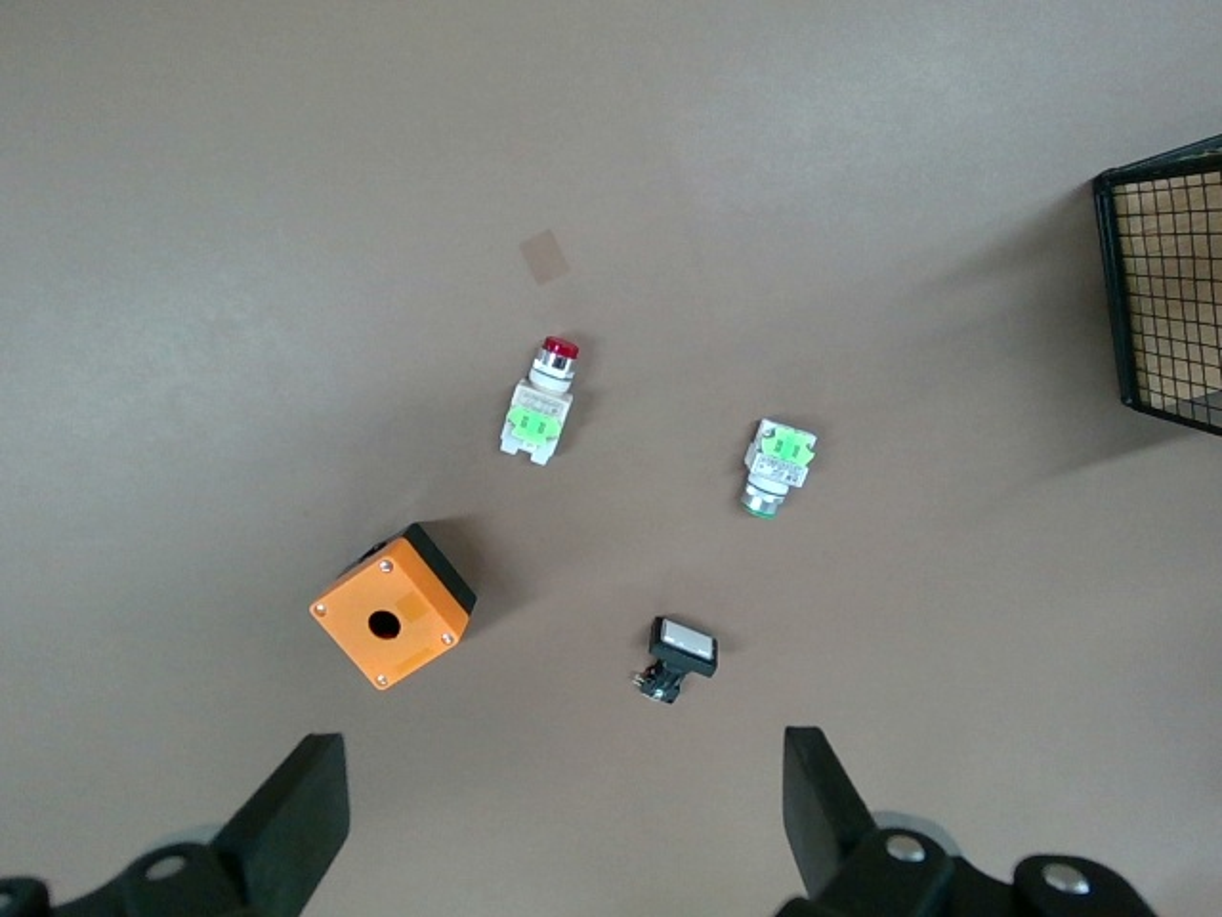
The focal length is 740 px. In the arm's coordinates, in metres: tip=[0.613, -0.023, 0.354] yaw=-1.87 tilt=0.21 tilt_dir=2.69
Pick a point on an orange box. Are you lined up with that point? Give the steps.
Orange box: at (396, 612)
Where the gripper would land: (616, 406)
Error right in the picture ≈ -0.146 m
Error up in the picture ≈ -0.123 m
Picture right, in the arm's axes = (cos(yaw), sin(yaw)) = (cos(-1.87), sin(-1.87)) = (-0.295, -0.956)
Picture up, in the arm's axes = (-sin(yaw), cos(yaw)) = (0.956, -0.295)
Move = error right × picture right + error up × picture up = -0.146 × (-0.295, -0.956) + (-0.123) × (0.956, -0.295) = (-0.075, 0.176) m
New position = tip + move = (0.613, -0.023) + (-0.075, 0.176) = (0.538, 0.153) m
Length of the move = √((-0.075)² + 0.176²) = 0.191 m
Lined up (within 0.02 m)? 0.191 ≥ 0.02, so no
